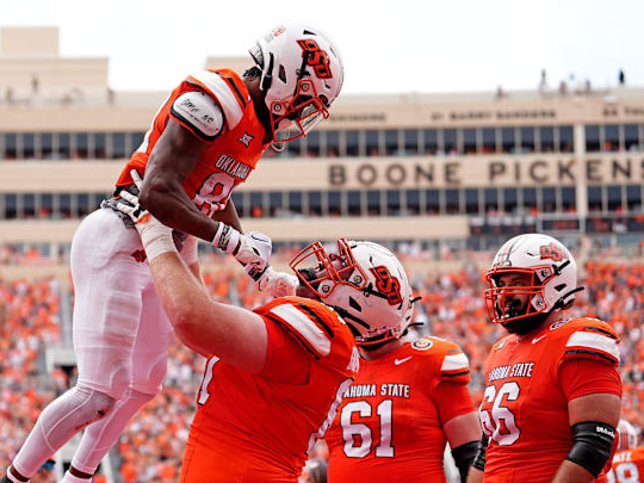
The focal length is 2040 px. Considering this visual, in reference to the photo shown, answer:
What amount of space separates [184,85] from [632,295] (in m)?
62.0

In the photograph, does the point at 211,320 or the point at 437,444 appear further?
the point at 437,444

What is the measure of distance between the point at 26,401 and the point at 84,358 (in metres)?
43.5

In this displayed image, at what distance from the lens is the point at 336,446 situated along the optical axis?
38.4 feet

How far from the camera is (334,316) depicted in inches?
333

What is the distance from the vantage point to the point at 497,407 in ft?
35.7

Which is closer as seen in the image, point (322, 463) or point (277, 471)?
point (277, 471)

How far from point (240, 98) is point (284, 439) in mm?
1971

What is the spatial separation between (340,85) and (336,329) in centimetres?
219

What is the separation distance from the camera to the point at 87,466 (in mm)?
10740

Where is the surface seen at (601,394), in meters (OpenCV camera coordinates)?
(1.37, 0.75, 9.99)

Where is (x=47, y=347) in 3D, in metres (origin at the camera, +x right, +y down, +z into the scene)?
(-8.58, 3.31, 63.53)

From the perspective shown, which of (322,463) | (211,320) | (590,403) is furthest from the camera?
(322,463)

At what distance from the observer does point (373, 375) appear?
11.7 meters

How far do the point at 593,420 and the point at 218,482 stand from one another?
2.49m

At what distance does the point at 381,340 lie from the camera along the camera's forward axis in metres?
11.2

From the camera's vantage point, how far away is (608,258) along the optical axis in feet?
262

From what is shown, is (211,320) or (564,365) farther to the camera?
(564,365)

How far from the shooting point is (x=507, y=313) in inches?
439

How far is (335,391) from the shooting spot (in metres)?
8.70

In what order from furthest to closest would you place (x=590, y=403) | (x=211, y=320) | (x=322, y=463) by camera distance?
(x=322, y=463) > (x=590, y=403) > (x=211, y=320)

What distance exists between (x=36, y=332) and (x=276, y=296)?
5728 cm

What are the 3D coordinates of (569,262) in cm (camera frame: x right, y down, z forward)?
(137, 12, 1133)
